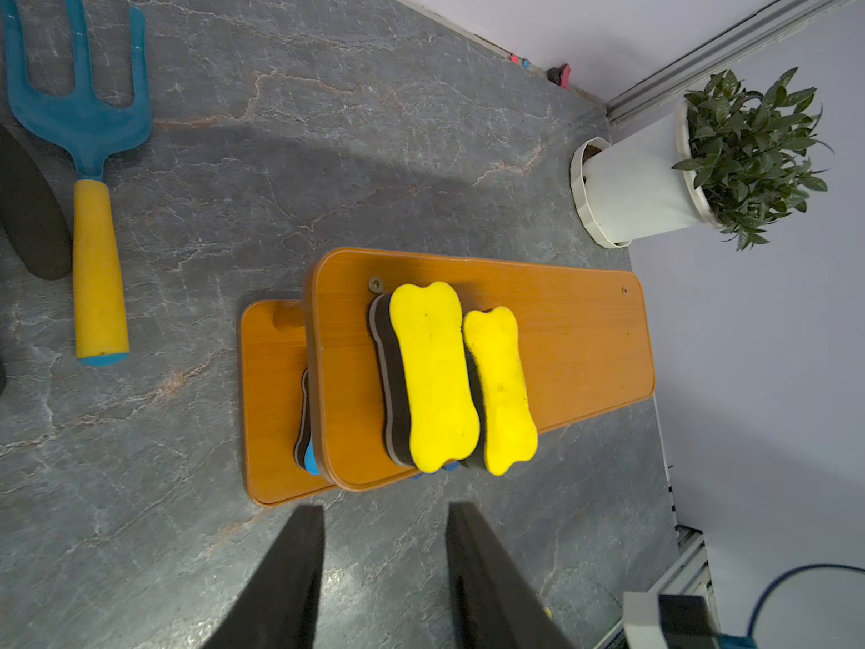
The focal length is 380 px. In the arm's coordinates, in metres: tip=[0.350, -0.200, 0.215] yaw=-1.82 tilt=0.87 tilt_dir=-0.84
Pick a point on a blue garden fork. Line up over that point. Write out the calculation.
Blue garden fork: pixel (90, 125)
Going straight down, the gripper lands at: (379, 523)
Offset right in the image ≈ -0.093 m
Offset up in the image ≈ 0.184 m
Image right, in the arm's axes = (cos(yaw), sin(yaw)) = (cos(-1.82), sin(-1.82)) = (-0.247, -0.969)
Image up, in the arm's axes = (-sin(yaw), cos(yaw)) = (0.969, -0.247)
Move = offset right × image right + offset up × image up = -0.093 × (-0.247, -0.969) + 0.184 × (0.969, -0.247) = (0.201, 0.045) m
Goal = tip + move = (0.350, -0.200) + (0.201, 0.045) = (0.551, -0.155) m
Length of the move = √(0.201² + 0.045²) = 0.206 m
Lined up before moving (within 0.02 m)? 0.206 ≥ 0.02, so no
